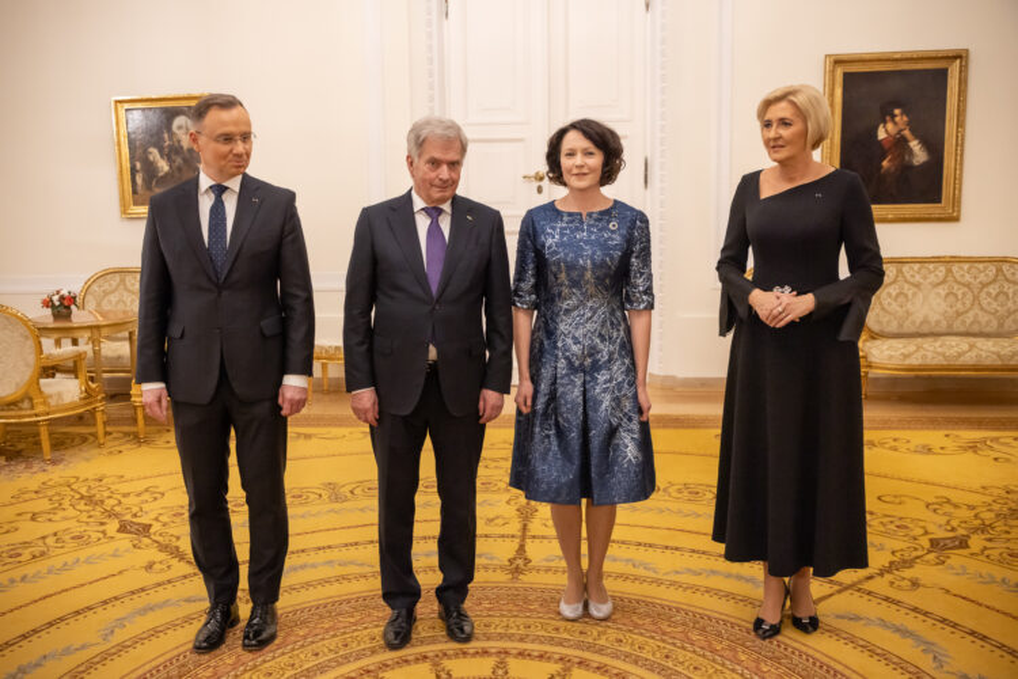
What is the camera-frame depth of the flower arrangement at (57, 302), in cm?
555.5
